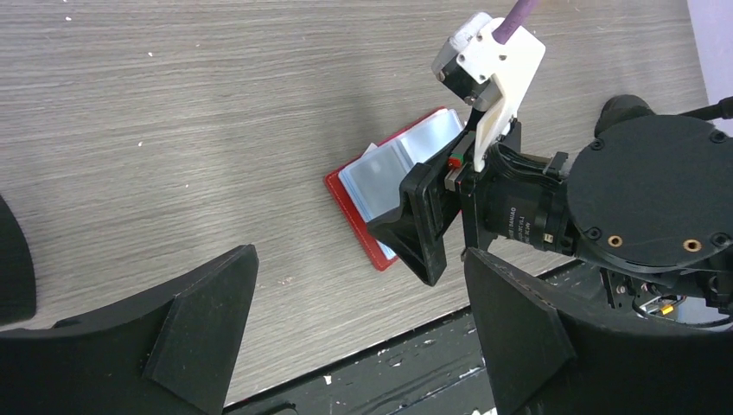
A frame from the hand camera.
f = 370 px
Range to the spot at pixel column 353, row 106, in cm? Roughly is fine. 36 cm, roughly.
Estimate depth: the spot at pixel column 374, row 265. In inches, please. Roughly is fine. 14 in.
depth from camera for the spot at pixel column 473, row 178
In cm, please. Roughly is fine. About 21 cm from the camera.
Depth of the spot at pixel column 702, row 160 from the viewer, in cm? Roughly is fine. Its depth is about 13 cm.
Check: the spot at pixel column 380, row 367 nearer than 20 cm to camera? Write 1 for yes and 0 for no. 0
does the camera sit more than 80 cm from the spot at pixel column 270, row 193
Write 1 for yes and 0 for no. 0
